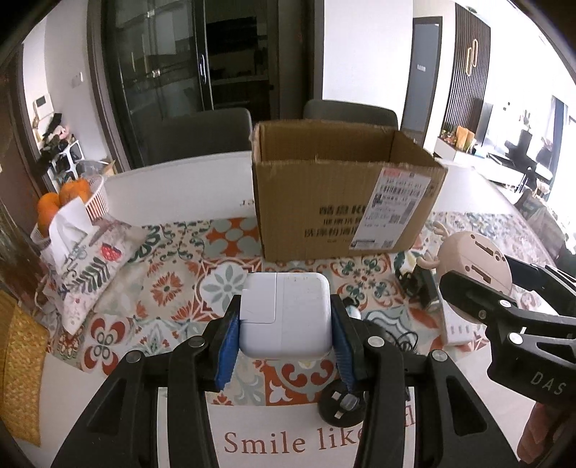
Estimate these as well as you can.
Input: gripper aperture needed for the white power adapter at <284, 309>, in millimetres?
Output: 42 mm
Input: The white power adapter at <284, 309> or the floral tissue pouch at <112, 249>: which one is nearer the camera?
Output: The white power adapter
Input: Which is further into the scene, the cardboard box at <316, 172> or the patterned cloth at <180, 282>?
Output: The patterned cloth
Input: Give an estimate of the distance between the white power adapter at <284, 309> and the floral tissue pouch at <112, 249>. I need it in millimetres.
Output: 322 mm
